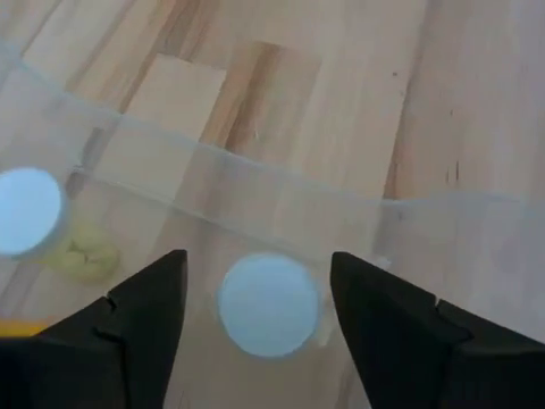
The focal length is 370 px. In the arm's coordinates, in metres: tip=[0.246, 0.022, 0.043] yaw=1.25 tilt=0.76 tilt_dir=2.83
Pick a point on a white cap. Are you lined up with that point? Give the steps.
White cap: pixel (266, 306)
Going straight down, the gripper lands at: (265, 272)
Error right in the picture: about -0.002 m
Error up in the picture: about -0.011 m
Picture right, in the arm's axes = (cos(yaw), sin(yaw)) = (cos(1.25), sin(1.25)) = (0.315, 0.949)
Picture up, in the arm's axes = (-sin(yaw), cos(yaw)) = (-0.949, 0.315)
Move = error right * picture right + error up * picture up = -0.002 * (0.315, 0.949) + (-0.011) * (-0.949, 0.315) = (0.010, -0.005) m
New position = tip + move = (0.246, 0.022) + (0.010, -0.005) = (0.256, 0.017) m
Distance to move = sqrt(0.010^2 + (-0.005)^2) = 0.011 m
Lined up (within 0.02 m)? 0.011 < 0.02, so yes
